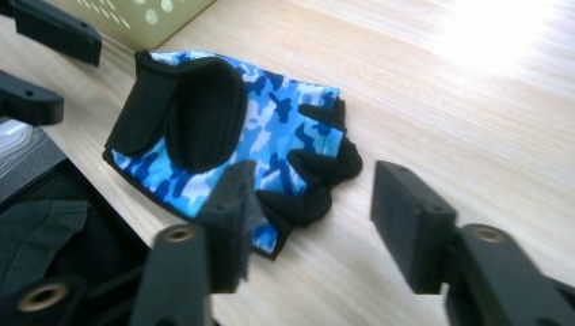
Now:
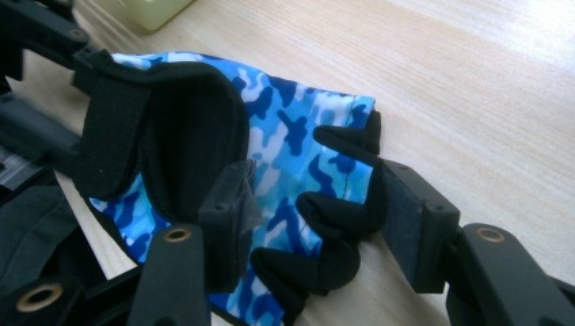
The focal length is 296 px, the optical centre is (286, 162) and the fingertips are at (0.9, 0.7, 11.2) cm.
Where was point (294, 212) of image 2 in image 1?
[286, 164]
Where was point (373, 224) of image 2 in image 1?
[342, 172]
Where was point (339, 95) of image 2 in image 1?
[314, 85]
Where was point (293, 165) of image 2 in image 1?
[282, 129]
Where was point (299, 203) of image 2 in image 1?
[289, 157]
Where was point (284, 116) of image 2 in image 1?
[273, 96]
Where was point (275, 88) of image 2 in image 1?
[268, 78]
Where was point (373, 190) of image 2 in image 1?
[344, 148]
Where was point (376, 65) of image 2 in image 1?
[341, 67]
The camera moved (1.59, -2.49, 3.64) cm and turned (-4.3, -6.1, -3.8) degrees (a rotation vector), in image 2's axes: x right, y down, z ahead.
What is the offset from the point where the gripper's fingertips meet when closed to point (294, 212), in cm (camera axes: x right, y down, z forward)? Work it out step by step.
In image 1: (286, 164)
Lens distortion: small
Without the rotation = (286, 164) rotated by (4.3, 6.1, 3.8) degrees = (318, 143)
Shift in y = 143 - 212 = -69 px
Pixels from centre = 143 - 162 = -19 px
Depth = (focal length * move down - pixels from centre * move ahead) / shift = (296 * (-2.49) - (-19) * 3.64) / (-69) = (-737.04 - (-69.16)) / (-69) = -667.88 / (-69) = 9.7 cm
Right of the camera = (x - centre x) * depth / focal length = (294 - 286) * 9.7 / 296 = 0.3 cm
Down from the camera = (y - centre y) * depth / focal length = (212 - 162) * 9.7 / 296 = 1.6 cm
Offset = (right, down, depth) - fingertips = (0.3, 1.6, 9.7) - (0.9, 0.7, 11.2) = (-0.6, 0.9, -1.5) cm
Would closing now pinch that exact spot? yes
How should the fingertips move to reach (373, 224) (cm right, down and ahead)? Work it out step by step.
In image 1: (342, 172)
Lens distortion: small
Without the rotation = (342, 172) rotated by (4.3, 6.1, 3.8) degrees = (375, 155)
Shift in y = 155 - 224 = -69 px
Pixels from centre = 155 - 162 = -7 px
Depth = (focal length * move down - pixels from centre * move ahead) / shift = (296 * (-2.49) - (-7) * 3.64) / (-69) = (-737.04 - (-25.48)) / (-69) = -711.56 / (-69) = 10.3 cm
Right of the camera = (x - centre x) * depth / focal length = (373 - 286) * 10.3 / 296 = 3.0 cm
Down from the camera = (y - centre y) * depth / focal length = (224 - 162) * 10.3 / 296 = 2.2 cm
Offset = (right, down, depth) - fingertips = (3.0, 2.2, 10.3) - (0.9, 0.7, 11.2) = (2.1, 1.5, -0.9) cm
Would closing now pinch that exact spot? maybe
